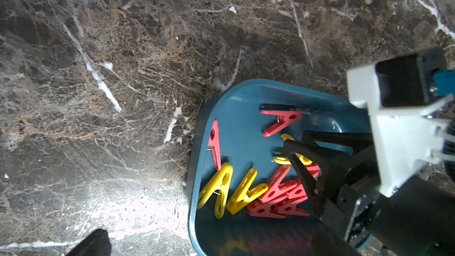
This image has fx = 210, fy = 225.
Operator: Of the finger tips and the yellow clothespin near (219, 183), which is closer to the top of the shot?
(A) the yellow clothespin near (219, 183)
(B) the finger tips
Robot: (A) the yellow clothespin near (219, 183)
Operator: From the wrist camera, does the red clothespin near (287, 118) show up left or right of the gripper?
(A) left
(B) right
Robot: (B) right
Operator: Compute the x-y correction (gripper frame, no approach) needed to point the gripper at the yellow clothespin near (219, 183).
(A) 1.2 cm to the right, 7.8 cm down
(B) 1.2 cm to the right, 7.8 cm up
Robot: (A) 1.2 cm to the right, 7.8 cm down
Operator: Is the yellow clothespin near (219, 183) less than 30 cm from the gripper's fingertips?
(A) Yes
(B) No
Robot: (A) Yes
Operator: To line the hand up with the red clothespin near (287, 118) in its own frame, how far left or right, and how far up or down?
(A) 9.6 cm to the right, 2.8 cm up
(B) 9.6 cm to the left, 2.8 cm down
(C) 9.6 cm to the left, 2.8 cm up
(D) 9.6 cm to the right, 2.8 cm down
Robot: (D) 9.6 cm to the right, 2.8 cm down
